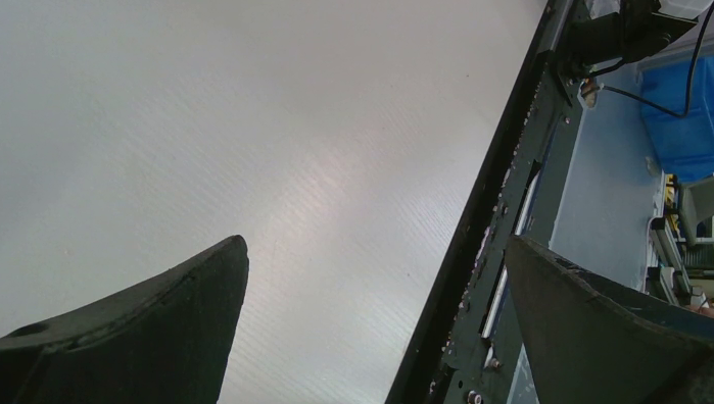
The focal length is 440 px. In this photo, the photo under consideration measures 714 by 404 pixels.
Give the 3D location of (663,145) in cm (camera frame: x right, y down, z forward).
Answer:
(66.7, -12.3, 91.2)

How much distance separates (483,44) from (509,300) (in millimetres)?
272

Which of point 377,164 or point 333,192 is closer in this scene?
point 333,192

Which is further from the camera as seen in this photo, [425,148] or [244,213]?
[425,148]

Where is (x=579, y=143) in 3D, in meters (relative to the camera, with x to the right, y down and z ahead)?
(0.324, -0.085, 0.619)

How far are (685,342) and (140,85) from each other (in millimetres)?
240

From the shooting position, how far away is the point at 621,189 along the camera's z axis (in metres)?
0.738

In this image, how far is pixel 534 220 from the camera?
19.66 inches

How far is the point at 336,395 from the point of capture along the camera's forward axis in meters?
0.294

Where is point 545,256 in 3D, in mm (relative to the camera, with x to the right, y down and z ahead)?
(51, 15, 116)

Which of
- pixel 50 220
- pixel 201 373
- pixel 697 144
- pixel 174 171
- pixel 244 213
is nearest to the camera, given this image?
pixel 201 373

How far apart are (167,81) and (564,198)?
1.642 feet

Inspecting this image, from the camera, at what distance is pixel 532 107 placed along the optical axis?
1.712 feet

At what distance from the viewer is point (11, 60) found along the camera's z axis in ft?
0.630

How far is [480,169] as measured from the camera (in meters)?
0.444

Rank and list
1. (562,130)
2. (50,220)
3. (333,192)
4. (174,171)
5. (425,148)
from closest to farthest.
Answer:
1. (50,220)
2. (174,171)
3. (333,192)
4. (425,148)
5. (562,130)

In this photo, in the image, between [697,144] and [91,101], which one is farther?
[697,144]

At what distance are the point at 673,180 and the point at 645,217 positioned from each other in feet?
0.913

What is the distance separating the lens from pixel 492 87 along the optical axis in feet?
1.542

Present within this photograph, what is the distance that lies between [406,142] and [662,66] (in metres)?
0.802

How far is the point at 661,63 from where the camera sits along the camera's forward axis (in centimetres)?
84.7

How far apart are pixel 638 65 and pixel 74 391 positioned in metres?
1.068

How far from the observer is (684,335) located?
0.209 ft
